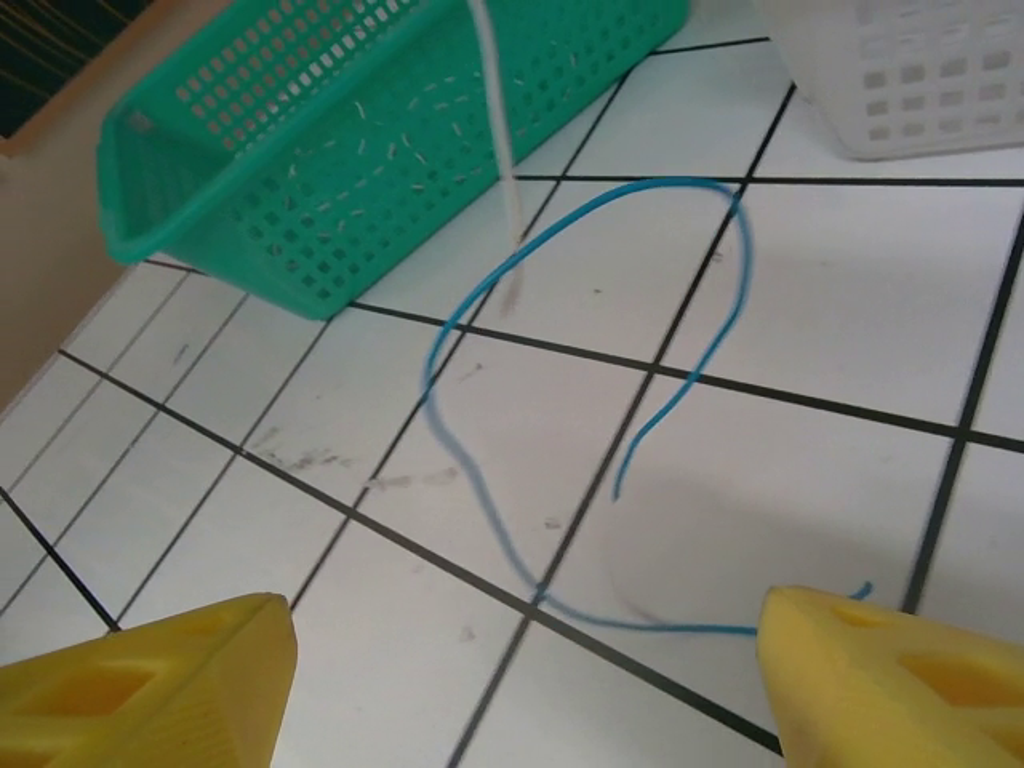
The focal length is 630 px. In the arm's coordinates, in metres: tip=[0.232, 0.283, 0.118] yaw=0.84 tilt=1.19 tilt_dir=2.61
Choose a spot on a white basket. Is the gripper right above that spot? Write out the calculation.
White basket: pixel (908, 76)
Spot straight below the gripper: (704, 743)
Gap right in the image ≈ 0.111 m
Gap up in the image ≈ 0.168 m
Image right, in the arm's axes = (cos(yaw), sin(yaw)) = (cos(0.84), sin(0.84)) = (0.667, 0.745)
Image up, in the arm's axes = (-sin(yaw), cos(yaw)) = (-0.745, 0.667)
Move = gap right × image right + gap up × image up = 0.111 × (0.667, 0.745) + 0.168 × (-0.745, 0.667) = (-0.051, 0.195) m
New position = tip + move = (0.232, 0.283) + (-0.051, 0.195) = (0.181, 0.478) m
Distance to move = √((-0.051)² + 0.195²) = 0.202 m
Lined up (within 0.02 m)? 0.202 ≥ 0.02, so no
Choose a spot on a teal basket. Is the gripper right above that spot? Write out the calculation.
Teal basket: pixel (311, 136)
Spot straight below the gripper: (704, 743)
Gap right in the image ≈ -0.100 m
Gap up in the image ≈ 0.226 m
Image right, in the arm's axes = (cos(yaw), sin(yaw)) = (cos(0.84), sin(0.84)) = (0.667, 0.745)
Image up, in the arm's axes = (-sin(yaw), cos(yaw)) = (-0.745, 0.667)
Move = gap right × image right + gap up × image up = -0.100 × (0.667, 0.745) + 0.226 × (-0.745, 0.667) = (-0.235, 0.076) m
New position = tip + move = (0.232, 0.283) + (-0.235, 0.076) = (-0.003, 0.359) m
Distance to move = √((-0.235)² + 0.076²) = 0.247 m
Lined up (within 0.02 m)? 0.247 ≥ 0.02, so no
